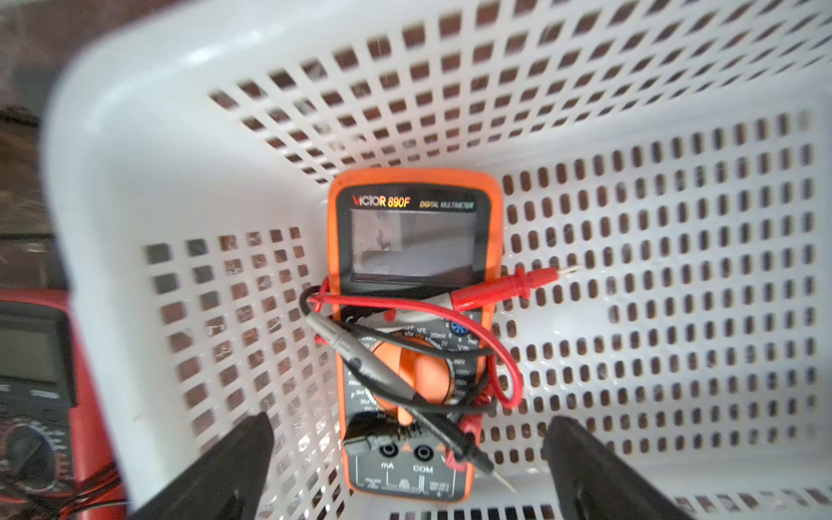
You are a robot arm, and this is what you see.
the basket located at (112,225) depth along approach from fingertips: 2.1 centimeters.
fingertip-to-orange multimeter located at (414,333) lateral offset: 0.3 centimeters to the right.
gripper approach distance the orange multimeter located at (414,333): 4.3 centimeters.
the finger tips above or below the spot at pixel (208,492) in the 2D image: Above.
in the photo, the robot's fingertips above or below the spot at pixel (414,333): Below.
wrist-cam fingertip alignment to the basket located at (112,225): 9.1 centimeters to the left; 5.7 centimeters up.
